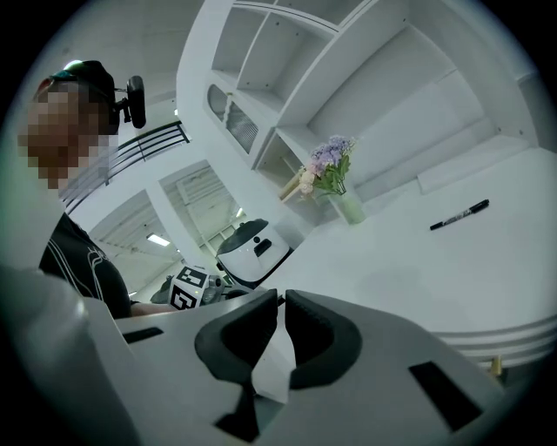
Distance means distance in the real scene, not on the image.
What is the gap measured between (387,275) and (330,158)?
0.350m

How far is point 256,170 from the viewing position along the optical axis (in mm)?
726

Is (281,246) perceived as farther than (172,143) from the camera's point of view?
No

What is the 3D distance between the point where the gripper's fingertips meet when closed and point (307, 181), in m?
0.383

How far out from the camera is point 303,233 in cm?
77.4

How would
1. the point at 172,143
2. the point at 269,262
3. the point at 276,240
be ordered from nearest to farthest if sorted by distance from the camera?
the point at 269,262 < the point at 276,240 < the point at 172,143

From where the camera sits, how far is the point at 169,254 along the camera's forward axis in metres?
3.289

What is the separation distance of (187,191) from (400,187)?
310.5cm

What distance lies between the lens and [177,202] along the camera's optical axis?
227.6 cm

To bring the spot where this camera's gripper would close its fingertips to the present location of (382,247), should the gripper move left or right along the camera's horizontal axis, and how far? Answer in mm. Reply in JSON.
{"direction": "right", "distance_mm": 252}

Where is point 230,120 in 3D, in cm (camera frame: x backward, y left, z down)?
(-61.2, 29.4, -59.3)

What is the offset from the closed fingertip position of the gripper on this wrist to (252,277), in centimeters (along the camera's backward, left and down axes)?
(-80.7, 20.3, 34.2)

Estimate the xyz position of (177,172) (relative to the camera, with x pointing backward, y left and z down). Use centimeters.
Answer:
(-157.0, 152.5, -74.9)

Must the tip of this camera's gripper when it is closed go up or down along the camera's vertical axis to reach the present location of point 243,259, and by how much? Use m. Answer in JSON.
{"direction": "down", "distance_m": 0.210}

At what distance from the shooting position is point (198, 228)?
10.914 ft

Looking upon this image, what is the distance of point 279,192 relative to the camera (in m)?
0.711

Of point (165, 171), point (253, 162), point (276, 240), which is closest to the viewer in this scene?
point (253, 162)

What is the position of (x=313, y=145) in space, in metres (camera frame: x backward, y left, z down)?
(-0.562, -0.154, -0.371)

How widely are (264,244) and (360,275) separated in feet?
2.791

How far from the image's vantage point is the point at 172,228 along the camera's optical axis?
4.497 feet

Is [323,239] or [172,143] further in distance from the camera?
[172,143]

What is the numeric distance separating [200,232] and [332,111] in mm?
3925

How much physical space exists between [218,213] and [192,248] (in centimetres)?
239.4

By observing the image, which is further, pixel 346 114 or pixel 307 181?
pixel 346 114

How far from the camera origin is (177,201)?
2290mm

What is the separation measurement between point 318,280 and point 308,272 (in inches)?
3.05

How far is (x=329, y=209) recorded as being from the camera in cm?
83.1
